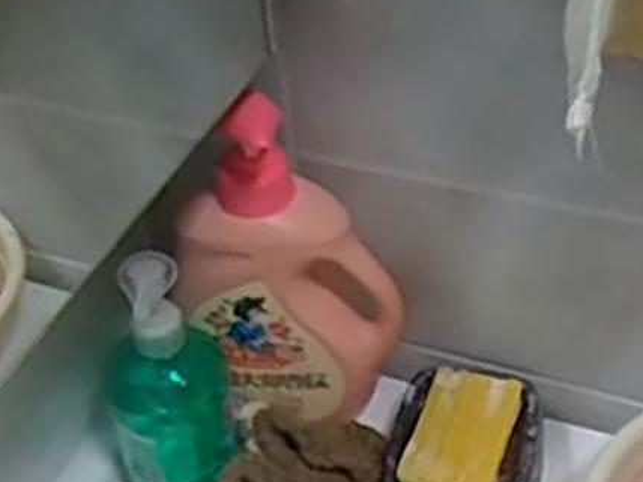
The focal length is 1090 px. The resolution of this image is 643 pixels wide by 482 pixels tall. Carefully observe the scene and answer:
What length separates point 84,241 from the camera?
81.8 centimetres

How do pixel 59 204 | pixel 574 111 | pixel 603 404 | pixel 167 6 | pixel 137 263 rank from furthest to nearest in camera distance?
pixel 59 204, pixel 603 404, pixel 167 6, pixel 137 263, pixel 574 111

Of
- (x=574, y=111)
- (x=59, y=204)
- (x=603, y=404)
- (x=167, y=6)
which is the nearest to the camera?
(x=574, y=111)

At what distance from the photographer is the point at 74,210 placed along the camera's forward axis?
2.614ft

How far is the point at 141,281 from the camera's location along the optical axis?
1.937 feet

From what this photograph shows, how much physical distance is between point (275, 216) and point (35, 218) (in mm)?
269

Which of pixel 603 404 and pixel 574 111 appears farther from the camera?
pixel 603 404

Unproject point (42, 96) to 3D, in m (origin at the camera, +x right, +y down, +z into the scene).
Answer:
(-0.185, -0.096, 0.730)

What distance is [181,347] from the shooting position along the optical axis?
0.637 m

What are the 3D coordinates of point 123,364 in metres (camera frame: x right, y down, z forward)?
(-0.117, 0.073, 0.641)

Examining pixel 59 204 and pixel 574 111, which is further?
pixel 59 204

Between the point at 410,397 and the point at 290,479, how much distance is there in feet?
0.313

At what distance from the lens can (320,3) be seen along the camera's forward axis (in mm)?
603

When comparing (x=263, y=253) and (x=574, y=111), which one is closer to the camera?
(x=574, y=111)

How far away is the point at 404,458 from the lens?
66.3 cm

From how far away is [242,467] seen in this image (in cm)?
67.6

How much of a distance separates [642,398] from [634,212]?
0.159m

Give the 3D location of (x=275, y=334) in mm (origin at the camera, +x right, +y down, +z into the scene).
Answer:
(-28, 58, 675)

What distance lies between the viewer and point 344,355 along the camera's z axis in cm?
69.1

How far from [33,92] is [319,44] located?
22.0 centimetres

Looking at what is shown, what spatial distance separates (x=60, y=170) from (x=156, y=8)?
0.167 meters

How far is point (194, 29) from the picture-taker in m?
0.665
